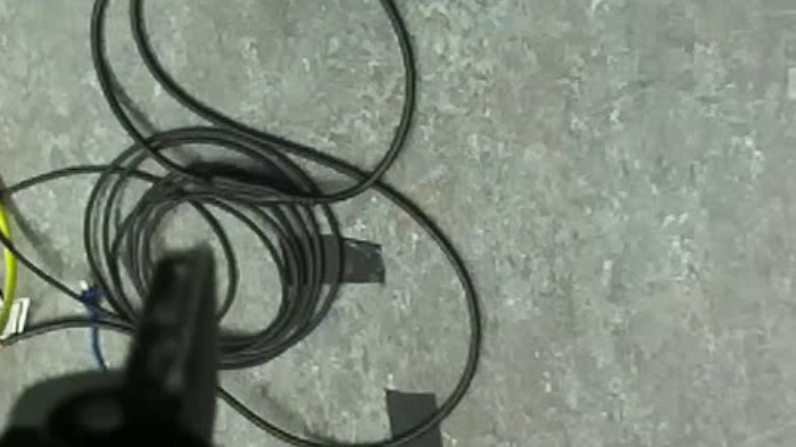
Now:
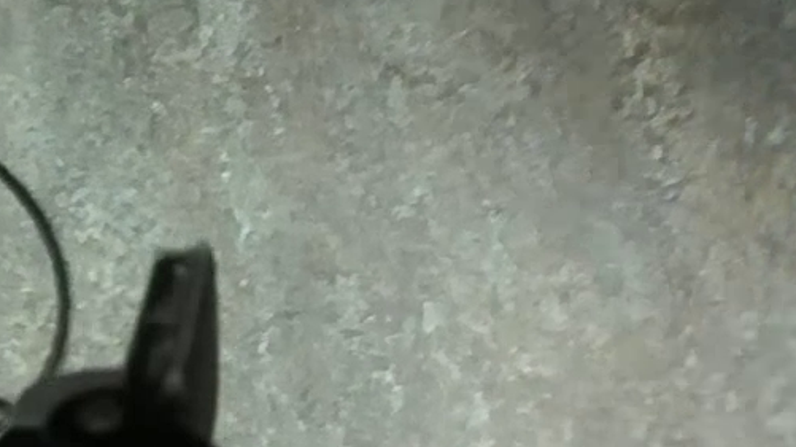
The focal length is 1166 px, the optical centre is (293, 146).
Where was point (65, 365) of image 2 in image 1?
[413, 134]
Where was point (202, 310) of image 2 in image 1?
on the gripper
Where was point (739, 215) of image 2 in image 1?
out of view
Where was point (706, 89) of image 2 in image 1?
out of view
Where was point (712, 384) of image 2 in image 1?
out of view
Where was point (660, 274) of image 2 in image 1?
out of view
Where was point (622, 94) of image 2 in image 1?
out of view
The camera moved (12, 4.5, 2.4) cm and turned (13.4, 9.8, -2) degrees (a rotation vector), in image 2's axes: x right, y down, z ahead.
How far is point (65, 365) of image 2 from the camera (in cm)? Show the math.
Same point in image 1: (413, 134)
Lens distortion: small
With the camera's turn undone = (413, 134) rotated by (-13.4, -9.8, 2) degrees = (208, 412)
Disparity in x = 208 - 65 = 143 px
Pixels from centre = 208 - 293 = -85 px
Depth = (focal length * move right - pixels from centre * move ahead) / disparity = (1166 * 12 - (-85) * 2.4) / 143 = (13992 - (-204)) / 143 = 14196 / 143 = 99.3 cm
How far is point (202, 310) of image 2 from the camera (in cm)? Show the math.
Same point in image 1: it moves with the camera, so can't triangulate
Estimated depth: about 14.5 cm
